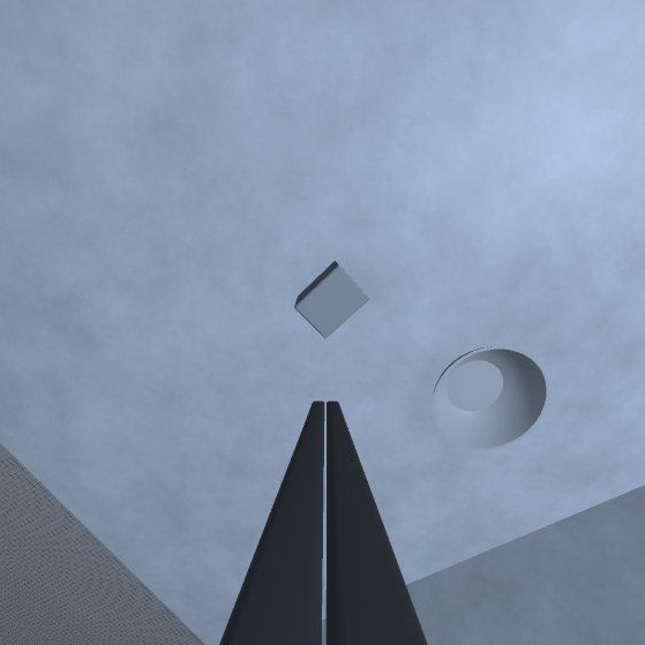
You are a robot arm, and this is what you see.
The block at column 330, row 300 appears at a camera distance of 0.228 metres.
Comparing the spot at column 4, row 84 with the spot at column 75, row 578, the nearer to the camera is the spot at column 4, row 84.
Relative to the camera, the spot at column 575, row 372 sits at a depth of 0.304 metres.
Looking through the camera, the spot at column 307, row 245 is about 0.267 metres away.
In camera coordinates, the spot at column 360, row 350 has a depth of 0.294 metres.
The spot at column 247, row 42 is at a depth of 0.227 metres.
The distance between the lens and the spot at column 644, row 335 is 0.295 metres.
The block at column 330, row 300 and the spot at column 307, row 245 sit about 0.067 metres from each other.
